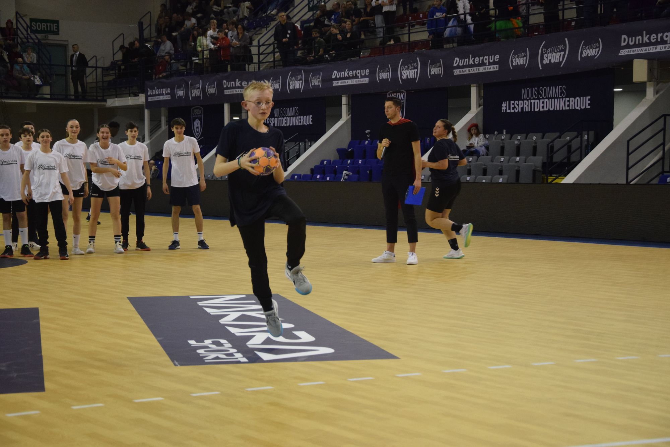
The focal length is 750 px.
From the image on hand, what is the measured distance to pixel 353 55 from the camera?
21438mm

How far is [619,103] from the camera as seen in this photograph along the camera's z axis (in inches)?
674

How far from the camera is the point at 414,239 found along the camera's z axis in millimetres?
9859

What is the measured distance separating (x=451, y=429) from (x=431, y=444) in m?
0.23

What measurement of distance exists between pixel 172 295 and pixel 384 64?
1344 cm

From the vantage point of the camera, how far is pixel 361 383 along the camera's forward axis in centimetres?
439

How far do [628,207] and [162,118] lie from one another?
20762mm

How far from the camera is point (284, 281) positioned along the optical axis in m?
8.58

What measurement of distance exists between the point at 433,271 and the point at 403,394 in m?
5.27

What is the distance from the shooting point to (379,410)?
385cm

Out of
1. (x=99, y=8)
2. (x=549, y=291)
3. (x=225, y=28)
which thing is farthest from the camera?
(x=99, y=8)

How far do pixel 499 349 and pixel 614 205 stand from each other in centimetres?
937

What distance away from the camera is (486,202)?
51.7 feet

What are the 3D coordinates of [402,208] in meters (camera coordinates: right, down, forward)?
(0.88, -0.20, 9.70)

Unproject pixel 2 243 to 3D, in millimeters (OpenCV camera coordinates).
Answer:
(-6247, 372, 14039)

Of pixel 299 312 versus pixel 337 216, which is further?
pixel 337 216

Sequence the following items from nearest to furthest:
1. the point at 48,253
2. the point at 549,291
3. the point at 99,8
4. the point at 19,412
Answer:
the point at 19,412 → the point at 549,291 → the point at 48,253 → the point at 99,8

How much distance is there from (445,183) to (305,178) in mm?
10839

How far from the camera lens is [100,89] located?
32.0 meters

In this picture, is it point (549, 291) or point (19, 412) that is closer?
point (19, 412)

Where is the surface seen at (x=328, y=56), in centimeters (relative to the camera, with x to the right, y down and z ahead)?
(-18, -486, 2173)

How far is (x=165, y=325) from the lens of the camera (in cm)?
608

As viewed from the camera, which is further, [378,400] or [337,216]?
[337,216]
